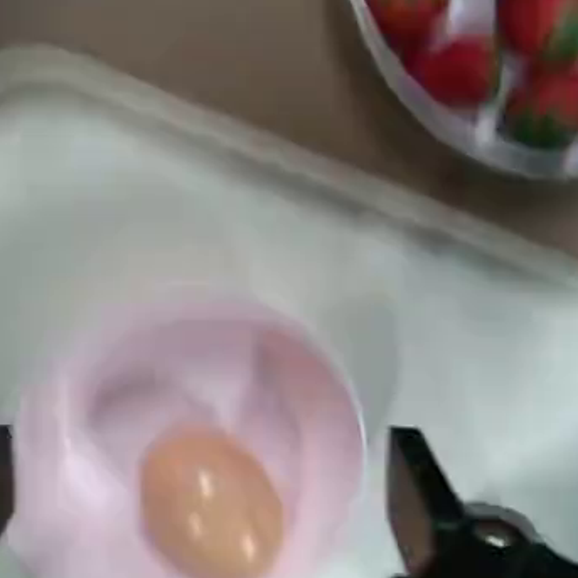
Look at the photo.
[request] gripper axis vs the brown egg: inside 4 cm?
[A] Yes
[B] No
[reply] [B]
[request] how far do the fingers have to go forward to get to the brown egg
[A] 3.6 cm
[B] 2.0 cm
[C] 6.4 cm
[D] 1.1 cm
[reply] [C]
